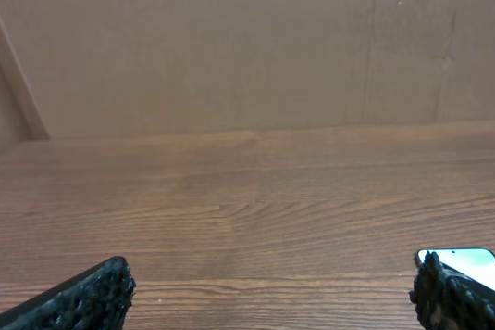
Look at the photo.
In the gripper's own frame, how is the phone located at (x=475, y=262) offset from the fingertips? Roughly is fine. Right 8 in, down 5 in and forward 6 in.
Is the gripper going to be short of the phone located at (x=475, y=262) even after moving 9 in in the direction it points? No.
